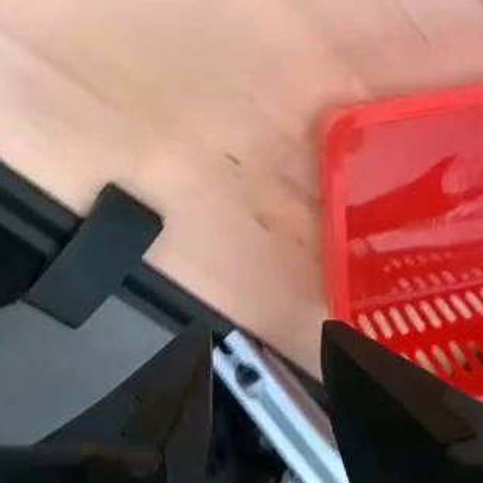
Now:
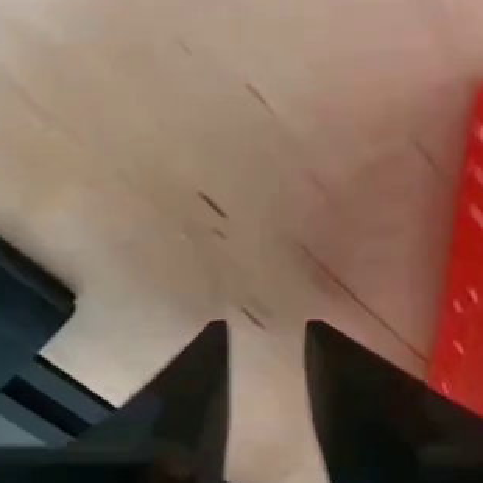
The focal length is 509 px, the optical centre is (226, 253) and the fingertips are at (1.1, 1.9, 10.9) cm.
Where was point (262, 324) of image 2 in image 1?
[268, 227]
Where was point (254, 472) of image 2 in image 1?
[275, 332]
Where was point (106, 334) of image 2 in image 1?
[179, 241]
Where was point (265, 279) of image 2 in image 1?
[267, 199]
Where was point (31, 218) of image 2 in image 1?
[138, 178]
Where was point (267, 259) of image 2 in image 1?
[266, 186]
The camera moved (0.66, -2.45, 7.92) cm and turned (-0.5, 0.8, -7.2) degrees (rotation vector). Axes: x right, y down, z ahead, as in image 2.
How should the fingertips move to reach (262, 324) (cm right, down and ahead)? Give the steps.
Match in image 1: (268, 227)
Lens distortion: small
Corrected for the turn = (268, 227) rotated by (0.5, -0.8, 7.2) degrees = (264, 228)
Parallax in y = 228 − 324 = -96 px
Pixels from centre = 228 − 253 = -25 px
Depth = (focal length × move down − pixels from centre × move ahead) ÷ parallax = (509 × (-2.45) − (-25) × 7.92) ÷ (-96) = (-1247.05 − (-198)) ÷ (-96) = -1049.05 ÷ (-96) = 10.9 cm
Right of the camera = (x − centre x) × depth ÷ focal length = (262 − 226) × 10.9 ÷ 509 = 0.8 cm
Down from the camera = (y − centre y) × depth ÷ focal length = (324 − 253) × 10.9 ÷ 509 = 1.5 cm
Offset = (right, down, depth) − fingertips = (0.8, 1.5, 10.9) − (1.1, 1.9, 10.9) = (-0.3, -0.4, 0.0) cm
Is that point where the fingertips would close? yes
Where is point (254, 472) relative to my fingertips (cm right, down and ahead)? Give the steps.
Match in image 1: (275, 332)
Lens distortion: small
Corrected for the turn = (275, 332) rotated by (0.5, -0.8, 7.2) degrees = (258, 332)
Parallax in y = 332 − 472 = -140 px
Pixels from centre = 332 − 253 = 79 px
Depth = (focal length × move down − pixels from centre × move ahead) ÷ parallax = (509 × (-2.45) − 79 × 7.92) ÷ (-140) = (-1247.05 − 625.68) ÷ (-140) = -1872.73 ÷ (-140) = 13.4 cm
Right of the camera = (x − centre x) × depth ÷ focal length = (254 − 226) × 13.4 ÷ 509 = 0.7 cm
Down from the camera = (y − centre y) × depth ÷ focal length = (472 − 253) × 13.4 ÷ 509 = 5.8 cm
Offset = (right, down, depth) − fingertips = (0.7, 5.8, 13.4) − (1.1, 1.9, 10.9) = (-0.4, 3.9, 2.5) cm
Is that point where the fingertips would close? no
